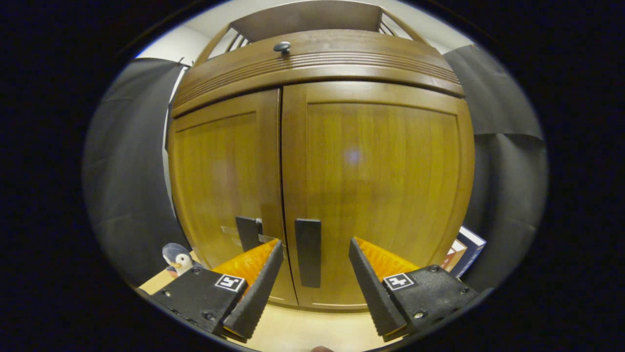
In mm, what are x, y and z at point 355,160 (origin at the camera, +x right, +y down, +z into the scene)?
(48, -24, 172)

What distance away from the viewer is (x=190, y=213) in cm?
23.9

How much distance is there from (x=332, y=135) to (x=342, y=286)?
11.26 inches

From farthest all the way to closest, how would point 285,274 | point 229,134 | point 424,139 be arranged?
point 285,274, point 229,134, point 424,139

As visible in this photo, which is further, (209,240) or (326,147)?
(209,240)

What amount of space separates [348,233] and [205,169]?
0.787 ft

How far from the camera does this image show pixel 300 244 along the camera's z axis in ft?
0.63

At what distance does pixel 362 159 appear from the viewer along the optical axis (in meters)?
0.17

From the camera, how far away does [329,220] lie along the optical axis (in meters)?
0.19

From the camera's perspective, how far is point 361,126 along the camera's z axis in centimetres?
16.3

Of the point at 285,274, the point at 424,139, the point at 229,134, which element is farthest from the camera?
the point at 285,274

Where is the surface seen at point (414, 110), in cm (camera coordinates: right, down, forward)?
(12.6, -9.7, 14.6)

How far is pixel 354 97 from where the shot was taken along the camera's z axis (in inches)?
6.16

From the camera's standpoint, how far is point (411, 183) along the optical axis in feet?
0.55

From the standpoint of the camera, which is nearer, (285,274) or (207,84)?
(207,84)

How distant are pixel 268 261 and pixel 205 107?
0.27 m

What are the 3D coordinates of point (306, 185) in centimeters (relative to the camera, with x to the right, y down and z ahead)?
(-0.8, 0.8, 18.7)

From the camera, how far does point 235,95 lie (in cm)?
17.8

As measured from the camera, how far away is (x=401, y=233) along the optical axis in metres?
0.18

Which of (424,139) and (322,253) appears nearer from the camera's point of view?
(424,139)

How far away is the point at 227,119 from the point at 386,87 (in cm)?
21.9

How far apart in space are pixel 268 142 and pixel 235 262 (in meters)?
0.15

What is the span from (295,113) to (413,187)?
179 mm
